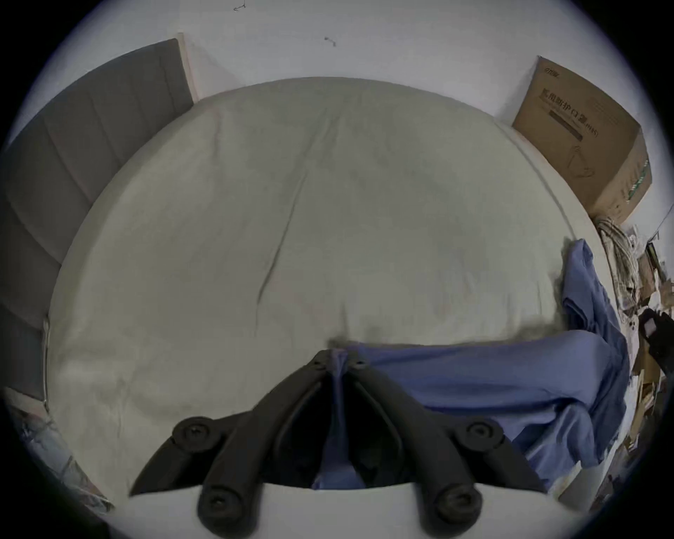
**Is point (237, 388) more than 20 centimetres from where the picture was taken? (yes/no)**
no

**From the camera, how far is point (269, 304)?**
12.6 centimetres

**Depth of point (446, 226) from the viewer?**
16.5 centimetres

